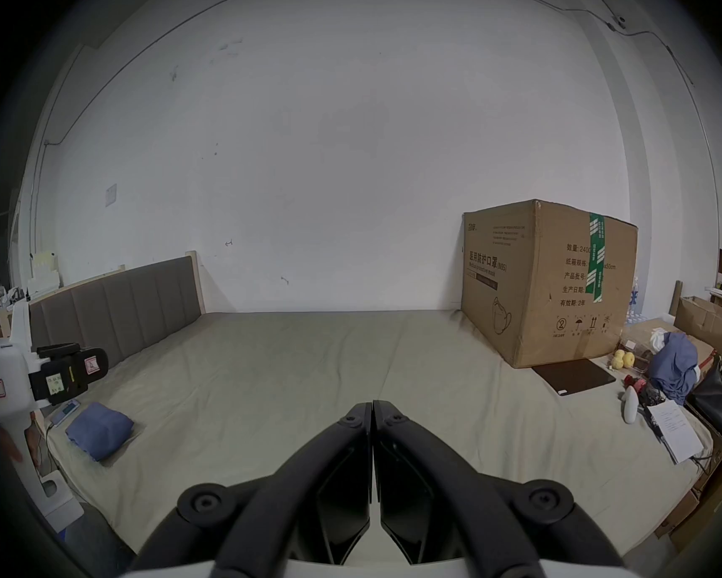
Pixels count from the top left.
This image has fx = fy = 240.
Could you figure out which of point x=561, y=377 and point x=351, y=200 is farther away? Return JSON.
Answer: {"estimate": "point x=351, y=200"}
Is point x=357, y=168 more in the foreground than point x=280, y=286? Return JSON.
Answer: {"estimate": true}
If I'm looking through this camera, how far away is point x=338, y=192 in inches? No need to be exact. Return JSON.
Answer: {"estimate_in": 44}
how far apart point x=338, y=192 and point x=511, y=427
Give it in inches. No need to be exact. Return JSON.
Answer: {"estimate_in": 45}
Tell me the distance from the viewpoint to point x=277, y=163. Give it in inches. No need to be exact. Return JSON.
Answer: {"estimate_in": 43}
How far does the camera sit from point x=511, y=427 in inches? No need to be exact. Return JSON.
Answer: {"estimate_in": 15}
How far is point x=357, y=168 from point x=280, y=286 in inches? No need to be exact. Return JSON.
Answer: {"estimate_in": 29}
